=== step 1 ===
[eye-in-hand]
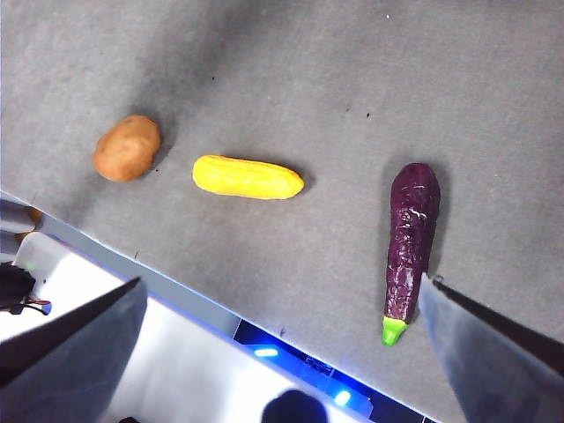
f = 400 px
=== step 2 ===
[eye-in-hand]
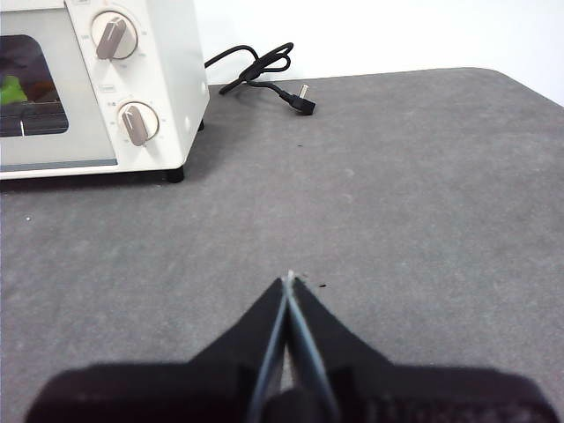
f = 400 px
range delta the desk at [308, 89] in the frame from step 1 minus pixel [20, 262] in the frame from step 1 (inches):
-4.7
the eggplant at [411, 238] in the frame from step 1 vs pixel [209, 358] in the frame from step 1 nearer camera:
pixel [209, 358] in the frame from step 1
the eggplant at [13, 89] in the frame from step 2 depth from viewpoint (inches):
14.0
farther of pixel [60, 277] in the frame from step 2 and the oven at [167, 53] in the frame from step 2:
oven at [167, 53] in the frame from step 2
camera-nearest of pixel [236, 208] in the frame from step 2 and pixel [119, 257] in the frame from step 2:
pixel [119, 257] in the frame from step 2
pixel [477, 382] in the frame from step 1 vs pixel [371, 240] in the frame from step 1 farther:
pixel [371, 240] in the frame from step 1
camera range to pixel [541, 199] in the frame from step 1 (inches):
13.9
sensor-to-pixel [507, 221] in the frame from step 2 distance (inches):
13.5
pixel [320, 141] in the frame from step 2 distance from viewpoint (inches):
19.7
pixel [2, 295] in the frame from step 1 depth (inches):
20.5
